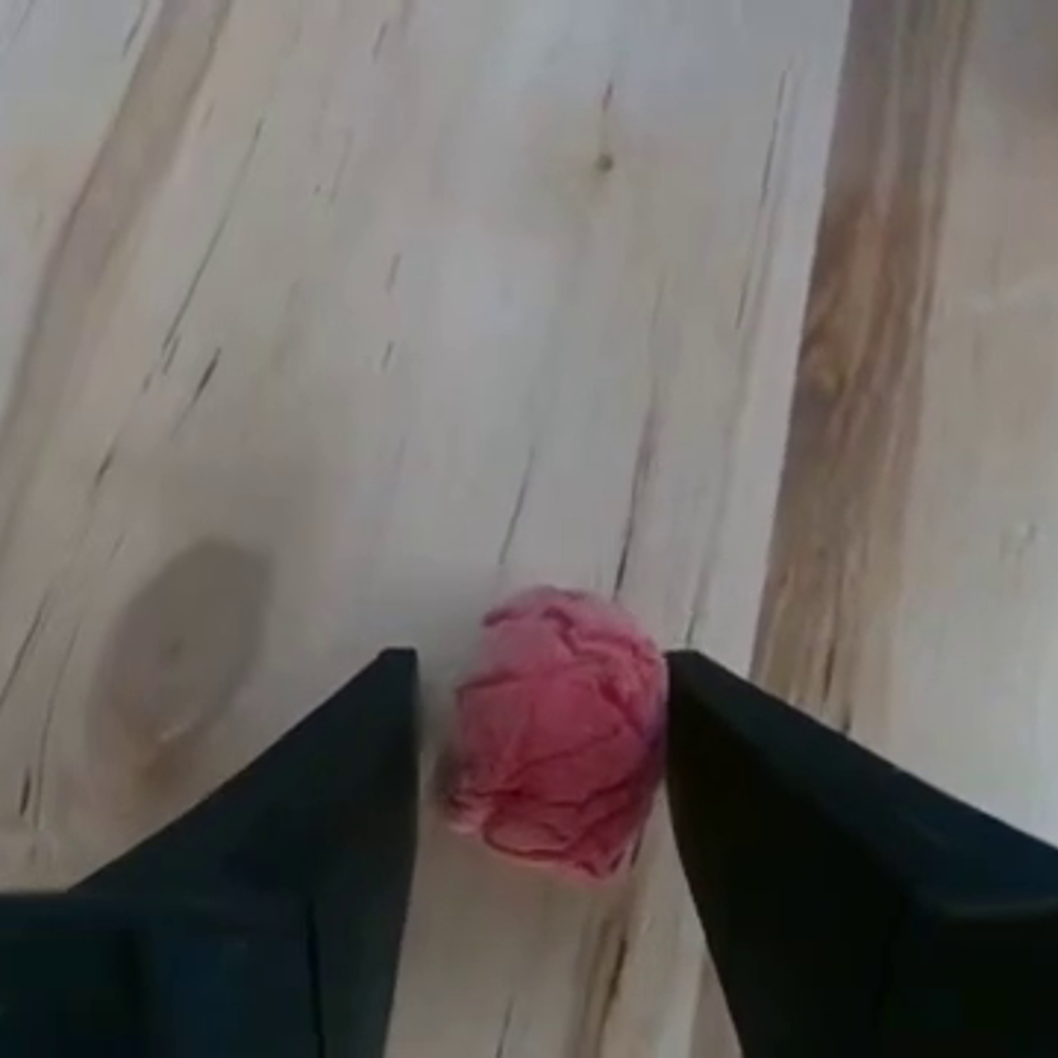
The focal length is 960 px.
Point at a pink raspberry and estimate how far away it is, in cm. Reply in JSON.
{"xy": [553, 733], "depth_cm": 8.8}
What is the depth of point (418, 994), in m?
0.091
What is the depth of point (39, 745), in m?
0.097
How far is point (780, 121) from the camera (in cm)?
11.7
